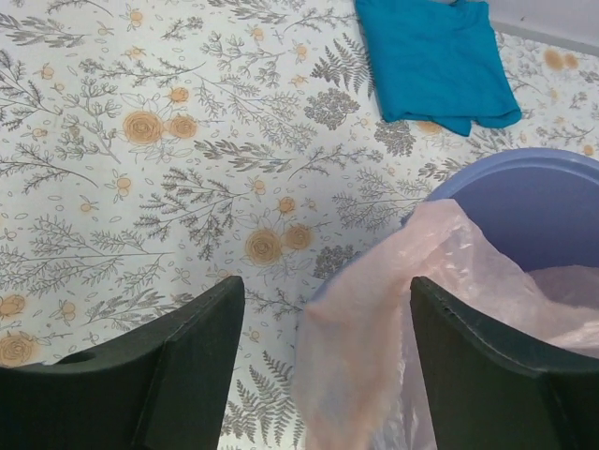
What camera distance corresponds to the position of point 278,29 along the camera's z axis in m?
0.518

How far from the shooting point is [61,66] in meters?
0.444

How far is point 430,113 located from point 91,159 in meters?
0.406

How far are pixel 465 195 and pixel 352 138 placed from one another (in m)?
0.309

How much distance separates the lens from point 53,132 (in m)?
0.426

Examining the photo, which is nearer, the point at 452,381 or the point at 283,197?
the point at 452,381

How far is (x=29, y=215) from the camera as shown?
0.402 metres

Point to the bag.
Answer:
(362, 319)

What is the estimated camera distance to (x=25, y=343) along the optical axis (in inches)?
14.79

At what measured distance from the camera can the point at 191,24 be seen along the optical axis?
492 mm

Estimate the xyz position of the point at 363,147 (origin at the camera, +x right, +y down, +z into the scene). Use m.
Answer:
(0.082, -0.097, 0.504)

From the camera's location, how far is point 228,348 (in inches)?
4.99

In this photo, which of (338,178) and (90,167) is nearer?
(90,167)

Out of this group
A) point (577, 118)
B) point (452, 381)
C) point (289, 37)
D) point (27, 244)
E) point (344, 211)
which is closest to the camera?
point (452, 381)

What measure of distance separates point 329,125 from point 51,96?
0.299m

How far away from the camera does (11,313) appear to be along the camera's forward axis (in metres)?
0.379

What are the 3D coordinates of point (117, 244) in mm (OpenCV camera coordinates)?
(-178, 19, 413)

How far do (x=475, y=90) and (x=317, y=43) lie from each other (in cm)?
23.3
